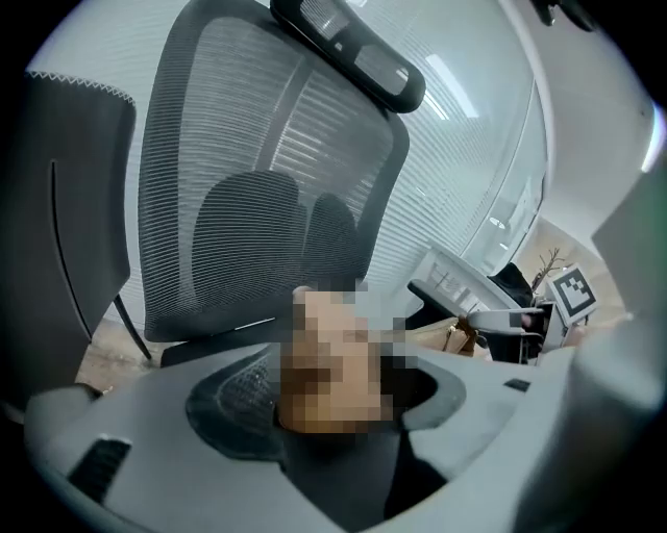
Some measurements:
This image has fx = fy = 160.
Query: What's the as-the-crow-flies distance from pixel (225, 230) to pixel (318, 239) (cm)?
Result: about 15.5 cm
Query: Compare pixel (318, 239) with pixel (194, 275): which one is closer to the camera?
Result: pixel (194, 275)
Query: Estimate the camera's range to pixel (476, 274). Use cm.
Result: about 42.7 cm
Query: Pixel (271, 299) to pixel (415, 256), how far (cm)?
Result: about 60.6 cm
Query: Pixel (476, 274) from pixel (349, 221), distance (cm)?
Result: about 48.3 cm
Query: Quick one: depth of pixel (415, 256) (cm)?
Result: about 64.1 cm
Query: Along the optical axis, what's the offset from pixel (225, 230) to pixel (349, 221) (cm)?
Result: about 14.6 cm
Query: Quick one: depth of pixel (271, 299) (cm)?
Result: about 27.8 cm
